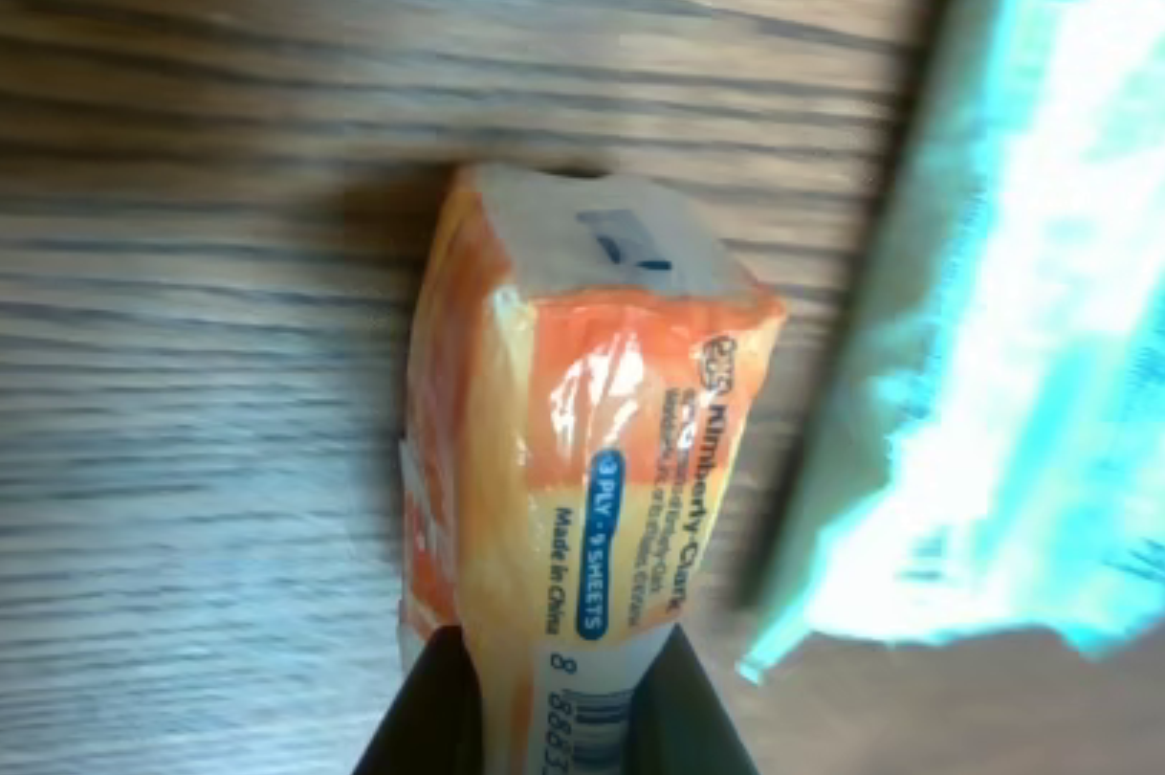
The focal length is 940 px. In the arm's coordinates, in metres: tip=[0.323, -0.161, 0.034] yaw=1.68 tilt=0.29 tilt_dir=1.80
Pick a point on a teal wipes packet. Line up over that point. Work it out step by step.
Teal wipes packet: at (1149, 213)
Spot straight below the gripper: (438, 458)
Offset right in the picture ≈ 0.091 m
Offset up in the picture ≈ 0.036 m
Picture right, in the arm's axes = (cos(yaw), sin(yaw)) = (cos(1.68), sin(1.68)) = (-0.109, 0.994)
Picture up, in the arm's axes = (-sin(yaw), cos(yaw)) = (-0.994, -0.109)
Move = offset right × picture right + offset up × picture up = 0.091 × (-0.109, 0.994) + 0.036 × (-0.994, -0.109) = (-0.046, 0.087) m
Goal = tip + move = (0.323, -0.161) + (-0.046, 0.087) = (0.277, -0.074) m
Distance to move = √((-0.046)² + 0.087²) = 0.098 m
Already lined up (within 0.02 m)? 0.098 ≥ 0.02, so no
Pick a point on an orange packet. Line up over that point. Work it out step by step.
Orange packet: at (595, 322)
Spot straight below the gripper: (438, 458)
Offset right in the picture ≈ 0.001 m
Offset up in the picture ≈ 0.043 m
Picture right, in the arm's axes = (cos(yaw), sin(yaw)) = (cos(1.68), sin(1.68)) = (-0.109, 0.994)
Picture up, in the arm's axes = (-sin(yaw), cos(yaw)) = (-0.994, -0.109)
Move = offset right × picture right + offset up × picture up = 0.001 × (-0.109, 0.994) + 0.043 × (-0.994, -0.109) = (-0.043, -0.004) m
Goal = tip + move = (0.323, -0.161) + (-0.043, -0.004) = (0.280, -0.165) m
Distance to move = √((-0.043)² + (-0.004)²) = 0.043 m
Already lined up (within 0.02 m)? 0.043 ≥ 0.02, so no
